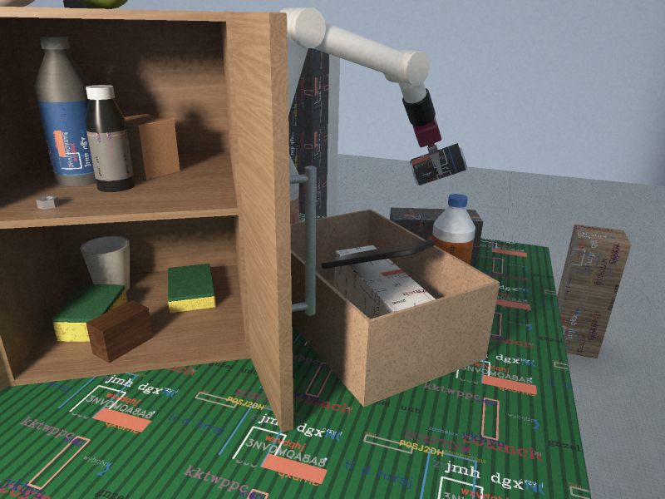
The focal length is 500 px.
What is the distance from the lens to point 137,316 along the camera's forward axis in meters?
0.674

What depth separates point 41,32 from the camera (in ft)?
2.308

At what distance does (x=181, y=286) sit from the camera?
786 millimetres

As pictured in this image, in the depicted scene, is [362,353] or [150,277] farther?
[150,277]

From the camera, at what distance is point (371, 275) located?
0.738m

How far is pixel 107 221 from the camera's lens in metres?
0.564

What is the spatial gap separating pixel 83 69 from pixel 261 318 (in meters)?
0.471

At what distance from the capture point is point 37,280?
0.719m

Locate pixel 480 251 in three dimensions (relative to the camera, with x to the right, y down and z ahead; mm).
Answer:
(299, 4, 1012)

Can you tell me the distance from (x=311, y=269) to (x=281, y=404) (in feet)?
0.504

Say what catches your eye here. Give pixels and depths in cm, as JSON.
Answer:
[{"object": "can", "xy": [447, 164], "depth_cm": 115.2}, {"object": "nut", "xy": [47, 202], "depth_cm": 57.1}, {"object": "block", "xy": [120, 331], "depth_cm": 65.5}, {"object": "phone", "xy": [379, 254], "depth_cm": 66.8}]

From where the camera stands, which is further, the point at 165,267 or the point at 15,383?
the point at 165,267

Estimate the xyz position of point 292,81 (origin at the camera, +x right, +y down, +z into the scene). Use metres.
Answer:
(-0.068, -0.284, 0.851)

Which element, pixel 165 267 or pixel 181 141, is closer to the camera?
pixel 181 141

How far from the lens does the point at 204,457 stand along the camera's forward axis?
0.528 m

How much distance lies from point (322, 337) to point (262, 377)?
0.097 meters

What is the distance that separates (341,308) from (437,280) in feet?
0.670

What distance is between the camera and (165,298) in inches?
31.69
